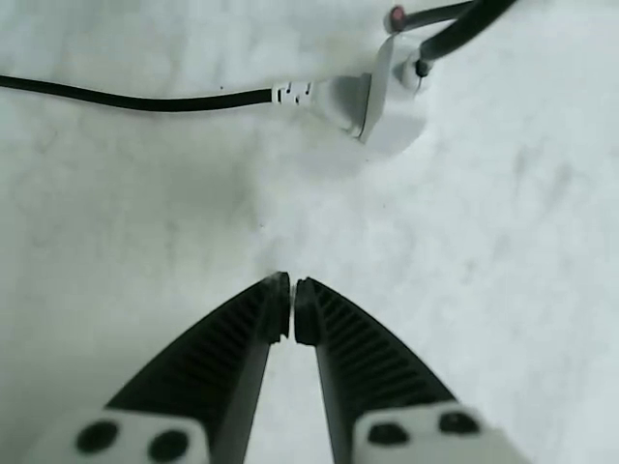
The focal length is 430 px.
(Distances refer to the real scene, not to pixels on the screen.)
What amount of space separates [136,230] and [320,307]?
10.1 centimetres

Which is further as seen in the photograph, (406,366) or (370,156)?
(370,156)

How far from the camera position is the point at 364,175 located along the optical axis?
18.5 centimetres

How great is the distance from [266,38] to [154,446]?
0.536ft

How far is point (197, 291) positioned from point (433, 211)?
0.346 ft

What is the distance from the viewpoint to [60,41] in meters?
0.18

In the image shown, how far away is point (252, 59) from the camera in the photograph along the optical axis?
0.607ft

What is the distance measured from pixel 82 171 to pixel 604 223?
0.22 meters

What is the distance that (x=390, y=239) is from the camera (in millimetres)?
185

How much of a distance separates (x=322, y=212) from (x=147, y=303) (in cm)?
8.3

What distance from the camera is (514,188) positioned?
185 mm

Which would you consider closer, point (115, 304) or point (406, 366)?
point (406, 366)

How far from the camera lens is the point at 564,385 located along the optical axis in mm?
185

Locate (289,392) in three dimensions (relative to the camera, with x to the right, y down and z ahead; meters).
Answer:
(-0.012, 0.068, 0.184)

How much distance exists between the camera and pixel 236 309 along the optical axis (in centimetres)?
11.8

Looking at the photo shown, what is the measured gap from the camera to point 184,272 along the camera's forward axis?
0.604 ft

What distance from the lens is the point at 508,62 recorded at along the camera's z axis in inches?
7.31

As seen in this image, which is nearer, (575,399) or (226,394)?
(226,394)

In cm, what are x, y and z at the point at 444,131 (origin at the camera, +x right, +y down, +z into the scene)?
(5.4, -4.3, 18.5)

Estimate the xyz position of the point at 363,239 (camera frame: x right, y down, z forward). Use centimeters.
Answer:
(1.9, 0.3, 18.5)

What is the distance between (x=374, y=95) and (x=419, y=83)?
0.96 inches
